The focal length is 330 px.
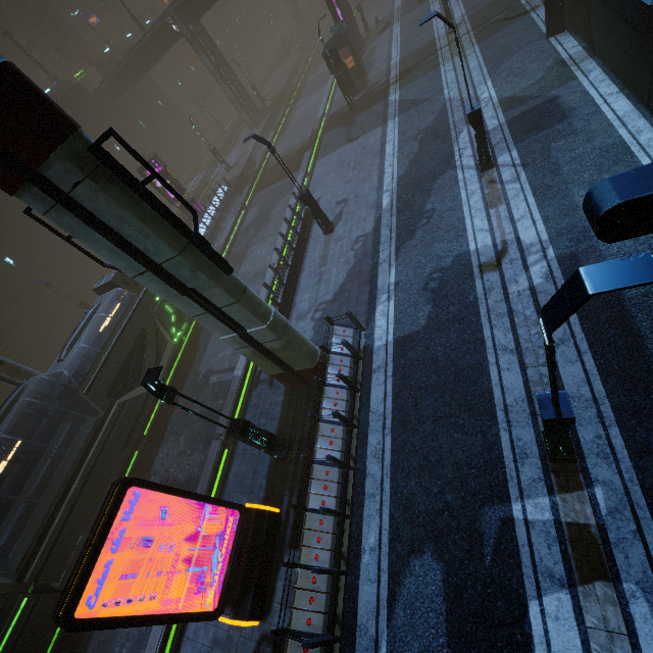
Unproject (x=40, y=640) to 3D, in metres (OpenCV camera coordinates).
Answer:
(-10.31, 11.31, 11.77)

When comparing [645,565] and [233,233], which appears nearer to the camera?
[645,565]

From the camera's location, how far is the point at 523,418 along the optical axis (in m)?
7.84

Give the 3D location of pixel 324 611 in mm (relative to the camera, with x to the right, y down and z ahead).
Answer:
(-35, 6581, 7535)

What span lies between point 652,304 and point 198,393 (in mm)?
17824

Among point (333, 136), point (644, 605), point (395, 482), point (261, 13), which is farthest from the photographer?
point (261, 13)

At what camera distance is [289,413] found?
38.6 feet

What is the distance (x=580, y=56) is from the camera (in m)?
14.2

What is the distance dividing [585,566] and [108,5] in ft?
234

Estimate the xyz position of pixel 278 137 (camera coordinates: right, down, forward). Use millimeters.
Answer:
(-5219, -20380, 35156)

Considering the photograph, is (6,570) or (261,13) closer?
(6,570)

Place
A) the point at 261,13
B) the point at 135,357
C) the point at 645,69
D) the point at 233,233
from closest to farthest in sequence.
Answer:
the point at 645,69 < the point at 135,357 < the point at 233,233 < the point at 261,13

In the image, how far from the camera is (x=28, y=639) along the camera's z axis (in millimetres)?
11445

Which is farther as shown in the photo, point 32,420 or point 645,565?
point 32,420

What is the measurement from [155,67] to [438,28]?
39.1 metres

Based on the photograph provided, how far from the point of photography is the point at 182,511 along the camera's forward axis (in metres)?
13.4

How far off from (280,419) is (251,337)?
12.4 ft

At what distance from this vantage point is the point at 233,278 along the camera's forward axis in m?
8.25

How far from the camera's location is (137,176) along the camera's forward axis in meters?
38.5

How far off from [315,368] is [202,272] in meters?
4.85

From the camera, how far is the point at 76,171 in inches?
226

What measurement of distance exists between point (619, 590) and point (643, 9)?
47.9ft

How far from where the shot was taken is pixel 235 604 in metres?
8.05
